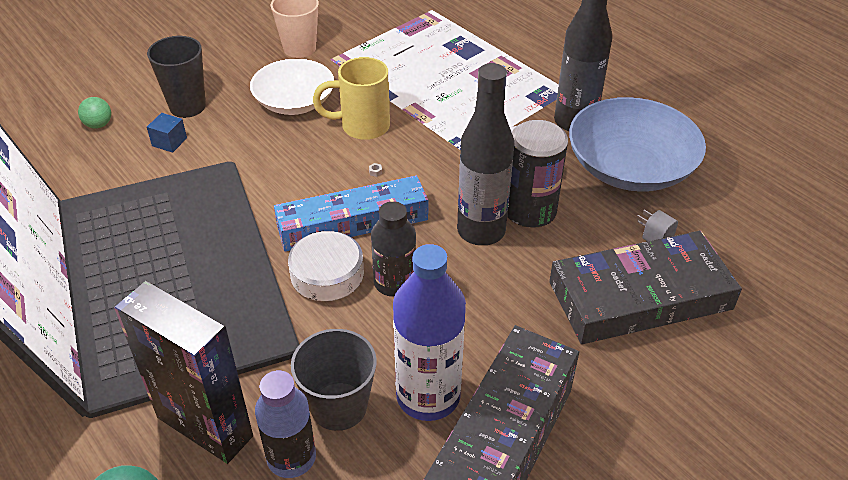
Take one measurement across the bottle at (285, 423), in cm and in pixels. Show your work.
Physical span: about 4.6 cm
Edge pixels: (259, 429), (310, 419)
Span in the image = sqrt((310 - 259)^2 + (429 - 419)^2) = 52 px
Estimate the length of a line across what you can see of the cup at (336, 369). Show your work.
Physical span: about 9.6 cm
Edge pixels: (318, 332), (360, 419)
Span in the image = sqrt((360 - 318)^2 + (419 - 332)^2) = 97 px
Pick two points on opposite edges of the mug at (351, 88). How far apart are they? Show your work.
Physical span: about 10.3 cm
Edge pixels: (351, 59), (351, 136)
Span in the image = 136 - 59 = 77 px
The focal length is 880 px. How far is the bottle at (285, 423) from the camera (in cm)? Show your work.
Depth = focal length * physical span / span in the image = 880 * 4.6 / 52 = 77.8 cm
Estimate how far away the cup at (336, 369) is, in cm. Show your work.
Depth = focal length * physical span / span in the image = 880 * 9.6 / 97 = 87.1 cm
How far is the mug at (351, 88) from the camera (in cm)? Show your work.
Depth = focal length * physical span / span in the image = 880 * 10.3 / 77 = 117.7 cm
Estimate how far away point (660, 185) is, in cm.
107.2
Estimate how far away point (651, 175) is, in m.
1.139
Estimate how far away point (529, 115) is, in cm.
123.3
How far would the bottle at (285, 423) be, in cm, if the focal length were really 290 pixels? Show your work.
Depth = focal length * physical span / span in the image = 290 * 4.6 / 52 = 25.7 cm
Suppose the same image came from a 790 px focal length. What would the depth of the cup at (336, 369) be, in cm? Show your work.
Depth = focal length * physical span / span in the image = 790 * 9.6 / 97 = 78.2 cm
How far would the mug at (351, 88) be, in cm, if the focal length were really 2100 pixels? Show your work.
Depth = focal length * physical span / span in the image = 2100 * 10.3 / 77 = 280.9 cm
